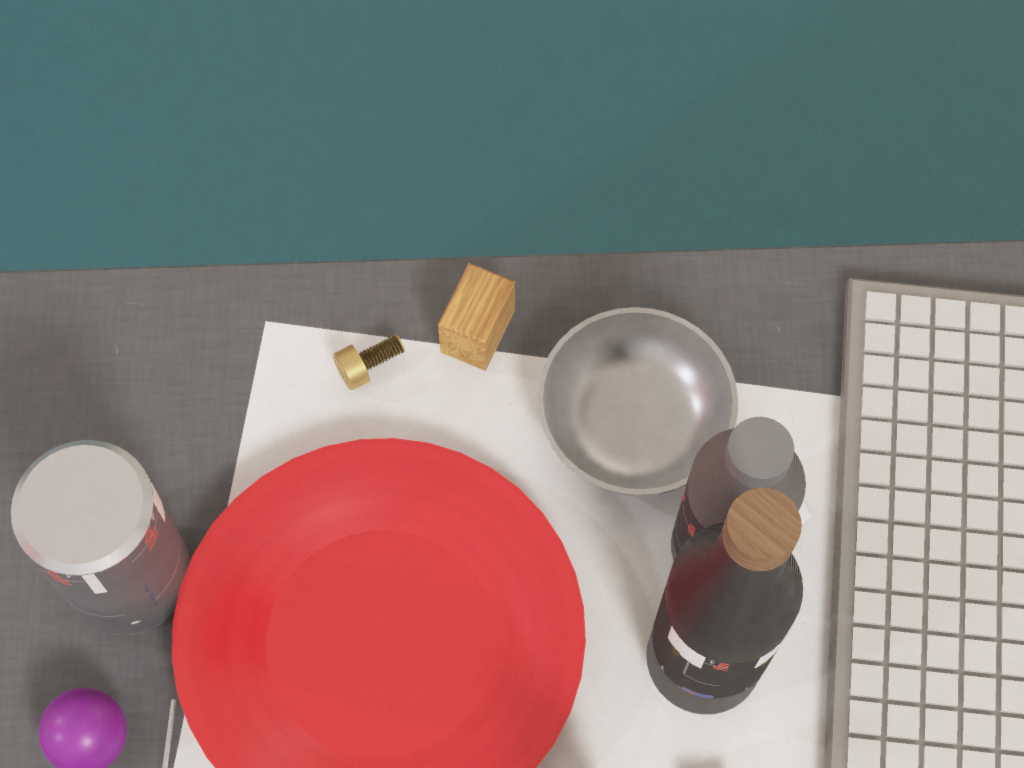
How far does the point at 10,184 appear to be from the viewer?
1854mm

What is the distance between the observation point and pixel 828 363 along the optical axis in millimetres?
1006

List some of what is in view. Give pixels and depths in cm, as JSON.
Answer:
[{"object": "bowl", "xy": [635, 399], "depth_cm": 99.2}, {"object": "block", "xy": [477, 316], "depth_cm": 96.9}]

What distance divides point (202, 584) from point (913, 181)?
113.0cm

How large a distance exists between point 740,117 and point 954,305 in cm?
91.8

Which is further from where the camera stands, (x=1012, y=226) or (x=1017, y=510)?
(x=1012, y=226)

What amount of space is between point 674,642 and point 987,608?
19.3 centimetres

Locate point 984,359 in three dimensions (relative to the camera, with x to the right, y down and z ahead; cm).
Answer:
(25.6, -1.3, 98.8)

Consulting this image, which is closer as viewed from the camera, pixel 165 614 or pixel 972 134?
pixel 165 614

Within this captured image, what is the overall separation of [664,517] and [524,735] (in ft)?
0.47

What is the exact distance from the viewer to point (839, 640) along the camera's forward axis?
933mm

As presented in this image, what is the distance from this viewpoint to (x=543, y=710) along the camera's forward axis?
36.00 inches

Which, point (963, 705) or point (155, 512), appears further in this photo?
point (963, 705)

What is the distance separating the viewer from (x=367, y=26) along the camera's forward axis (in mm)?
1926

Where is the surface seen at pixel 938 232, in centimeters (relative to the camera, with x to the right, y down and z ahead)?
(43.1, -15.3, 184.0)

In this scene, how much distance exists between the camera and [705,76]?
1.91 m

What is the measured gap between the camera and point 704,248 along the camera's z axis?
183.2 cm

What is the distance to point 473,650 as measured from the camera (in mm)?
940
